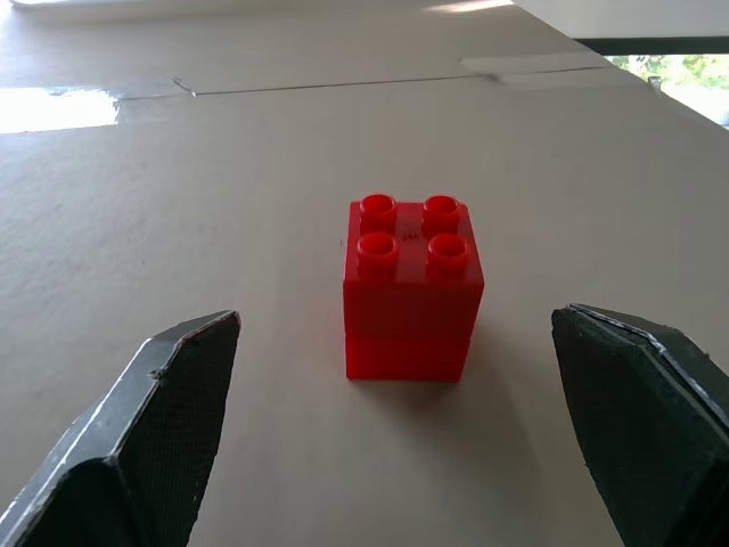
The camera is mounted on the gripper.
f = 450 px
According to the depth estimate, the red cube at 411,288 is 105 mm from the camera.
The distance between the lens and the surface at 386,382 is 125 mm.
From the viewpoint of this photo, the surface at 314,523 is 96 mm away.
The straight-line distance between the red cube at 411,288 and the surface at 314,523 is 55 mm.
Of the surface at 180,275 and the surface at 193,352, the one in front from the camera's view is the surface at 193,352.
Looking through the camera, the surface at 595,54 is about 331 mm away.
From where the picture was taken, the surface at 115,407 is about 62 mm away.
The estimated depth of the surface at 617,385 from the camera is 74 mm.
